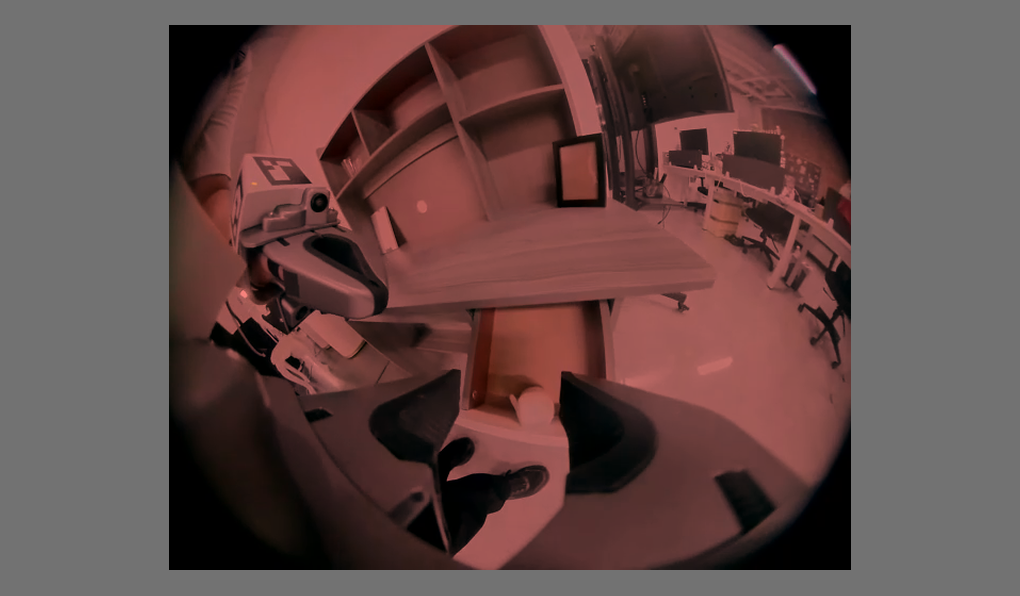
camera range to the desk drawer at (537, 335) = 25.7 centimeters
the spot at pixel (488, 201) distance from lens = 39.2 centimeters
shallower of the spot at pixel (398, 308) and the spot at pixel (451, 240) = the spot at pixel (398, 308)
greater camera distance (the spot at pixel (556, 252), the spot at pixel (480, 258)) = the spot at pixel (480, 258)
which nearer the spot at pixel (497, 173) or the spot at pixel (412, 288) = the spot at pixel (412, 288)
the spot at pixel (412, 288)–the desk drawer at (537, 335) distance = 21.3 centimeters
